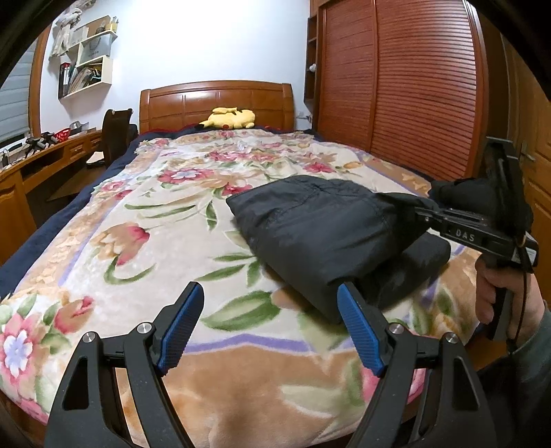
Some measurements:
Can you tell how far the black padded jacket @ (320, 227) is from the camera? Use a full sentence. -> The camera sees the black padded jacket @ (320, 227) at a depth of 237 millimeters.
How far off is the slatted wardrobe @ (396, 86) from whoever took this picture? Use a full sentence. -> Along the camera's viewing axis, the slatted wardrobe @ (396, 86) is 793 millimeters out.
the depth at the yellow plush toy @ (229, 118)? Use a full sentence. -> The distance from the camera to the yellow plush toy @ (229, 118) is 1502 millimeters.
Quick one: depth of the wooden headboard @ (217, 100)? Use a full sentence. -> The wooden headboard @ (217, 100) has a depth from the camera of 1573 millimeters.
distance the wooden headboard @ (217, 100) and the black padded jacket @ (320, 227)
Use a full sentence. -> A straight line from the wooden headboard @ (217, 100) to the black padded jacket @ (320, 227) would be 1835 millimeters long.
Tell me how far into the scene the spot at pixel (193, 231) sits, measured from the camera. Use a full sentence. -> From where the picture was taken, the spot at pixel (193, 231) is about 397 millimeters away.
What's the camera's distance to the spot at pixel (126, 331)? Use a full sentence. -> Relative to the camera, the spot at pixel (126, 331) sits at a depth of 190 millimeters.
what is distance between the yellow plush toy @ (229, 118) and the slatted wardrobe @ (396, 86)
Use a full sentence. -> The segment joining the yellow plush toy @ (229, 118) and the slatted wardrobe @ (396, 86) has a length of 1230 millimeters.
